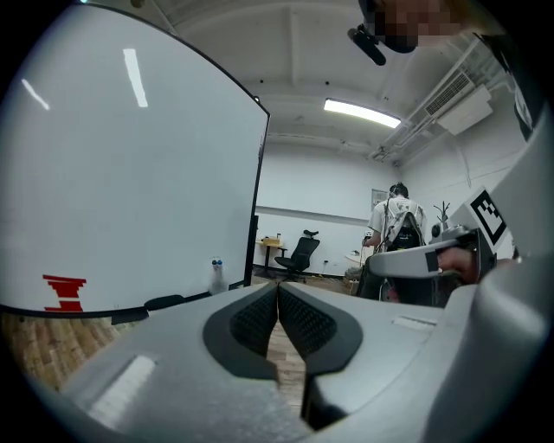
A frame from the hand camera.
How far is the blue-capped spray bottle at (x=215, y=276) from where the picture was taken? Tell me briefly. It's roughly 42 centimetres from the lens.
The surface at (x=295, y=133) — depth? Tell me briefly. Around 260 centimetres.
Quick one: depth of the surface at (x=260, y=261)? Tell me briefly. I'd say 295 centimetres.
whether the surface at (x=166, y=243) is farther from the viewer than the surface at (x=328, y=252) no
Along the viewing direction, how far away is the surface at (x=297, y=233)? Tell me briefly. I'd say 298 centimetres.
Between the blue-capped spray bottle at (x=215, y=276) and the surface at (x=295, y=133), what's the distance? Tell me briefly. Roughly 312 centimetres in a straight line.
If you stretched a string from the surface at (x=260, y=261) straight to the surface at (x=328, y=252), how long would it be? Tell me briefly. My estimate is 160 centimetres.
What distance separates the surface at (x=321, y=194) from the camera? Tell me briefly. 293 centimetres.
